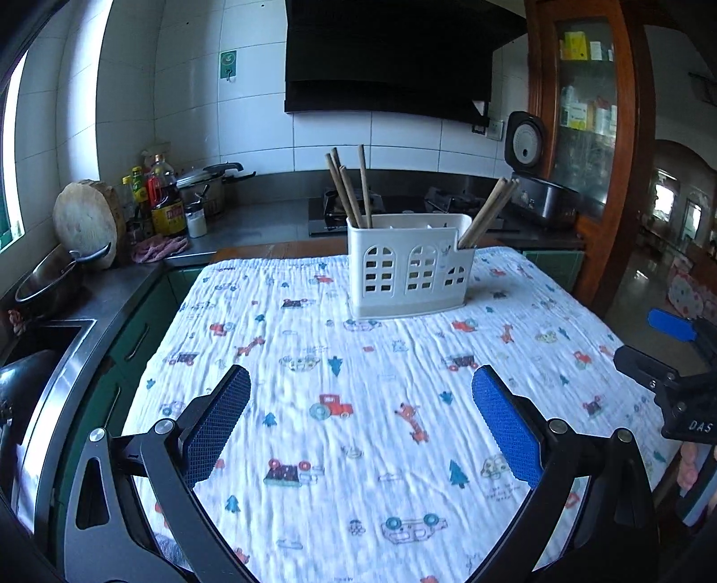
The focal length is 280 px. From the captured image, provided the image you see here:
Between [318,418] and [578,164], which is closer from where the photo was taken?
[318,418]

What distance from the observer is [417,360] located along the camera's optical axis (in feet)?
1.125

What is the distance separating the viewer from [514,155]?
1.015 meters

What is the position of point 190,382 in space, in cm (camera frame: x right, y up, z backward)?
(-21.9, -11.8, -29.1)

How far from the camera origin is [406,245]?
363 millimetres

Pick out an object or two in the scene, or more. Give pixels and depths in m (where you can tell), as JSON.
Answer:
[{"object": "chopping board", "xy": [87, 219]}, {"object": "sink", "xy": [41, 340]}, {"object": "white plastic utensil holder", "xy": [410, 269], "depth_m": 0.384}]

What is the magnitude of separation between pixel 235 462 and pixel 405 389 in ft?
0.671

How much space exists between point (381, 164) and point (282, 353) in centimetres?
103.6

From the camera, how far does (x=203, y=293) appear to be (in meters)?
0.474

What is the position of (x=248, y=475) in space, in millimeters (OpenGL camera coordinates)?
(-108, -176, -203)

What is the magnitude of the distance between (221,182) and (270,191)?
0.228m

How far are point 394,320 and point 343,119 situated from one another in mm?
970

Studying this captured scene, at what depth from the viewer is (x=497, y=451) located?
0.224 m

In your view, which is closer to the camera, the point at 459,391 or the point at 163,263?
the point at 459,391

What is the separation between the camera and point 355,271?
0.383 m

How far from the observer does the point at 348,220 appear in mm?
358

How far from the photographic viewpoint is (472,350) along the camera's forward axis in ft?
1.167

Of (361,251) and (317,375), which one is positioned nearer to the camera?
(317,375)
